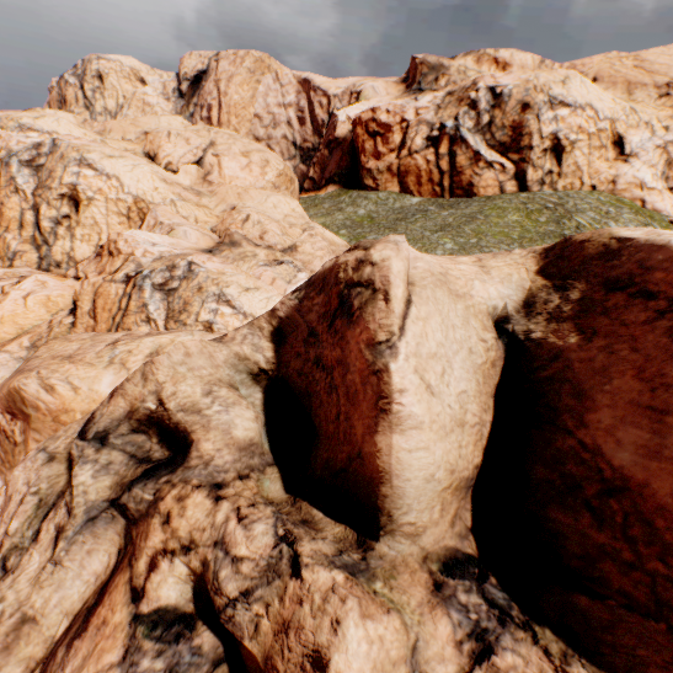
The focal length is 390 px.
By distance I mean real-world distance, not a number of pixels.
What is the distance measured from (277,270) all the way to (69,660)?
2711 cm

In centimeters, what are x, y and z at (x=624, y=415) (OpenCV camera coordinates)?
(220, 60, 312)

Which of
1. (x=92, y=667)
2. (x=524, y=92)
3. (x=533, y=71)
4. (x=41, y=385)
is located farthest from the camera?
(x=533, y=71)

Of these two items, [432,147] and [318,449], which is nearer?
[318,449]

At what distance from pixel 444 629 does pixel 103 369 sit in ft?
21.5

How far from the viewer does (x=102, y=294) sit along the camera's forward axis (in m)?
24.8

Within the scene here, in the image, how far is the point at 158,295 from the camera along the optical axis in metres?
23.8

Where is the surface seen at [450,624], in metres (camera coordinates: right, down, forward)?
(0.80, 2.02, 2.80)

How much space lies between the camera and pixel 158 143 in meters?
52.6

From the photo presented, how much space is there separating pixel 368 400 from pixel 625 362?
2.10 meters

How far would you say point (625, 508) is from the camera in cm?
285

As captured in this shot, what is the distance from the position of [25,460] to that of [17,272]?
112 ft

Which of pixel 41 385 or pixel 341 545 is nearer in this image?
pixel 341 545

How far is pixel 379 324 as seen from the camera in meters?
3.46

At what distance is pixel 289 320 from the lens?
5018mm

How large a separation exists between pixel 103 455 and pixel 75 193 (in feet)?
138

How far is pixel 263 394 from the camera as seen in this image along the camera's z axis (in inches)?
204

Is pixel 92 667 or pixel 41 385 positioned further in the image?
pixel 41 385

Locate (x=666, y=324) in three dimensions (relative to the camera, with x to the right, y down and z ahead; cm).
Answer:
(255, -10, 316)

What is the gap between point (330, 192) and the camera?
2450 inches

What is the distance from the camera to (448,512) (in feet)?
11.6

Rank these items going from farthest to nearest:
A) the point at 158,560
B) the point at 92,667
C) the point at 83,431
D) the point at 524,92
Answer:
the point at 524,92
the point at 83,431
the point at 158,560
the point at 92,667

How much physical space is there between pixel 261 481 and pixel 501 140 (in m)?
56.9
